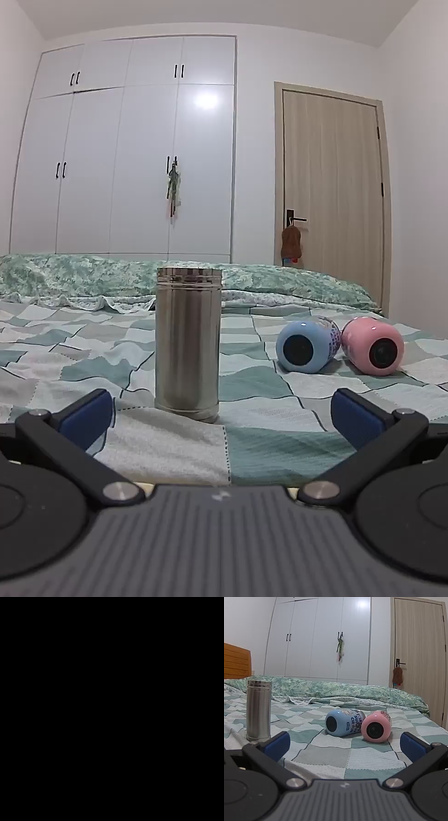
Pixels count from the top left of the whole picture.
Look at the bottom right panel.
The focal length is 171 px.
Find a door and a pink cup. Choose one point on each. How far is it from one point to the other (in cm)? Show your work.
Door: pixel (419, 656), depth ≈ 225.7 cm
Pink cup: pixel (376, 727), depth ≈ 43.6 cm
Gap in the image plane ≈ 113.8 cm
Depth gap = 225.7 - 43.6 = 182.1 cm
Total distance = √(gap in the image plane² + depth gap²) = √(113.8² + 182.1²) = 214.7 cm
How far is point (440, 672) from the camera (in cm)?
220.5
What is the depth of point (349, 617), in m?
2.404
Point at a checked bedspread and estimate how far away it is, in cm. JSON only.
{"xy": [322, 754], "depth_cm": 33.2}
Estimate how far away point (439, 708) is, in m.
2.211
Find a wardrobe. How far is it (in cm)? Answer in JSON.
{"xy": [322, 629], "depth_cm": 247.3}
